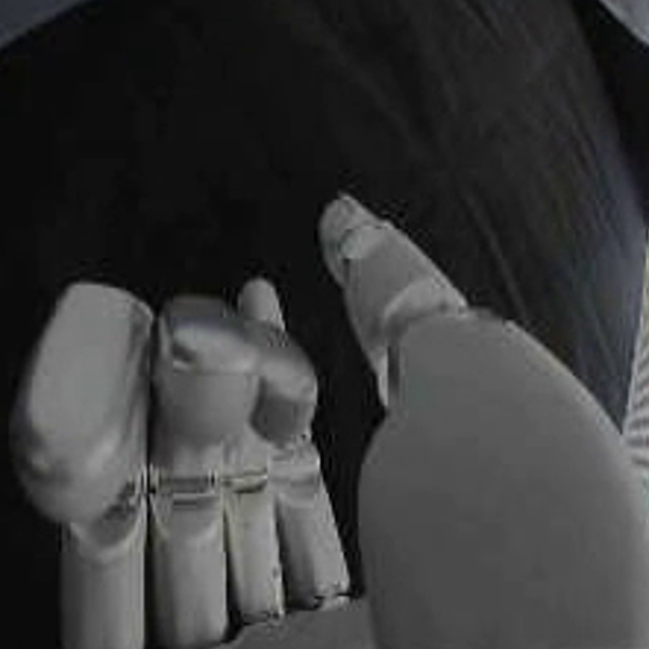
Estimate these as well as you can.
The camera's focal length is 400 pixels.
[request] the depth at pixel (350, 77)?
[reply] 0.806 meters
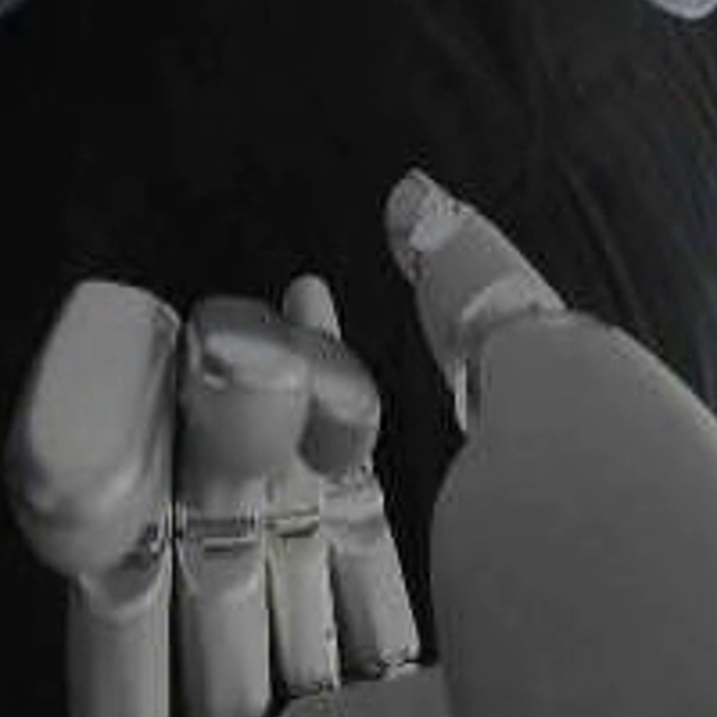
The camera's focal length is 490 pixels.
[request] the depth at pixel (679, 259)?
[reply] 1.191 meters
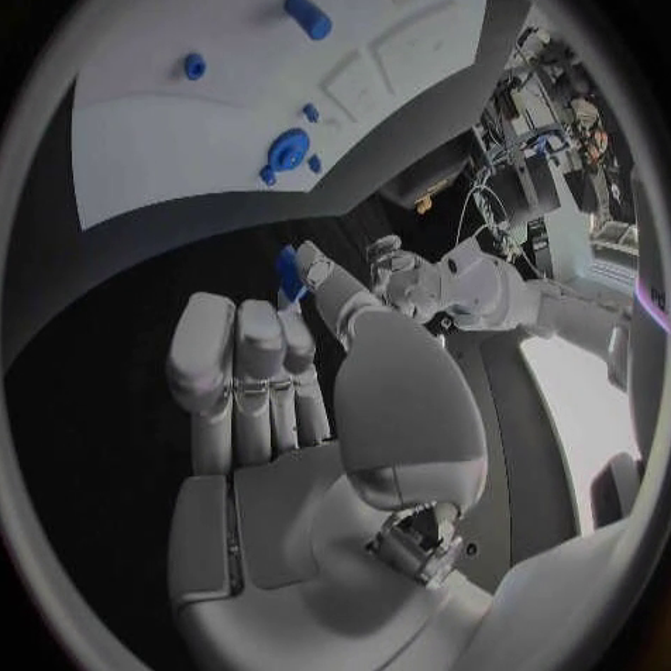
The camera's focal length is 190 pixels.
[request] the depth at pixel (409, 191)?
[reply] 1.110 meters
